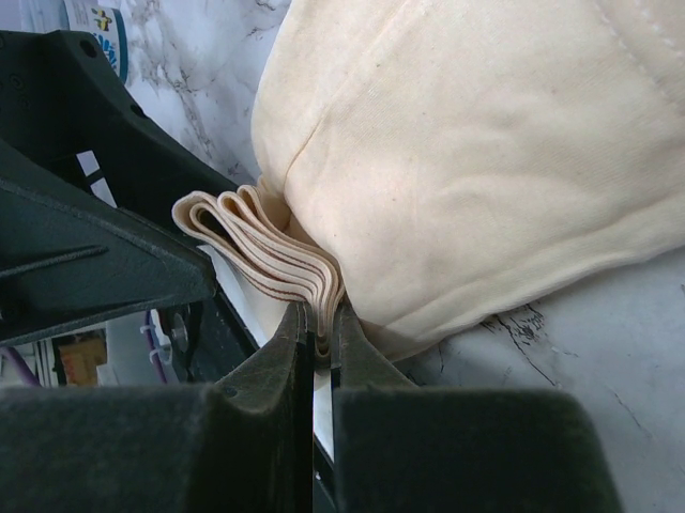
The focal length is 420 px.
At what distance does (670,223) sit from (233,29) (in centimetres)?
19.6

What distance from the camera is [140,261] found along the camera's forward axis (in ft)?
0.44

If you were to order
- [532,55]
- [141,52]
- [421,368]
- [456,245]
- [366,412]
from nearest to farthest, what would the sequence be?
[366,412] → [532,55] → [456,245] → [421,368] → [141,52]

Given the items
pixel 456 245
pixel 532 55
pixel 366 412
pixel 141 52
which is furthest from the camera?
pixel 141 52

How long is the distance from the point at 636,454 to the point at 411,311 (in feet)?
0.19

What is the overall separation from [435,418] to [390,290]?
0.08 meters

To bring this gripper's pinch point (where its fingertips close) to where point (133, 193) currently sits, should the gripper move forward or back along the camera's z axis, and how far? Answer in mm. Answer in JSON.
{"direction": "forward", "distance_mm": 42}

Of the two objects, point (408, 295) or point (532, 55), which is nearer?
point (532, 55)

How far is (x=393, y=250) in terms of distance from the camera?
0.358ft

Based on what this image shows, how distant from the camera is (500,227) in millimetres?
86

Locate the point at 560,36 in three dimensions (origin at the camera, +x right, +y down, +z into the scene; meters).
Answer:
(0.036, -0.038, 0.070)

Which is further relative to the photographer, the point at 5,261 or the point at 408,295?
the point at 5,261

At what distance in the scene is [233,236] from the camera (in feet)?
0.46

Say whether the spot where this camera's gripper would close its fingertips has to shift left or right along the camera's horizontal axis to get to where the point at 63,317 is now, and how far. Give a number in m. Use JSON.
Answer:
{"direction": "left", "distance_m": 0.090}

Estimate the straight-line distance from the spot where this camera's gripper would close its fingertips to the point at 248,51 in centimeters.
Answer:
12.6

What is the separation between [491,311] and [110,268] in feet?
0.39

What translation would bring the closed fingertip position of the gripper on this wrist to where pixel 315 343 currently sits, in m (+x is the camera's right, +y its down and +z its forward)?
(-0.004, 0.007, -0.016)

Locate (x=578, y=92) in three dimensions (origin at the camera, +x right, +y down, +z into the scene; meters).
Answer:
(0.039, -0.028, 0.070)

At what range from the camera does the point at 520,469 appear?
30mm

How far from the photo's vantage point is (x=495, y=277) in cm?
9.2

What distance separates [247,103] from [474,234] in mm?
145

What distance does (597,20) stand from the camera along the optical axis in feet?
0.22

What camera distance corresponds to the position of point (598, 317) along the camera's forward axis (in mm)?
86

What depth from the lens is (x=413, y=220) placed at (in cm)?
10.2

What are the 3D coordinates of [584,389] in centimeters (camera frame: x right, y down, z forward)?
(5.2, 2.8, 9.0)

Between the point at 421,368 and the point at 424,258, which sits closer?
the point at 424,258

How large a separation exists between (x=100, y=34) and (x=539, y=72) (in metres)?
0.39
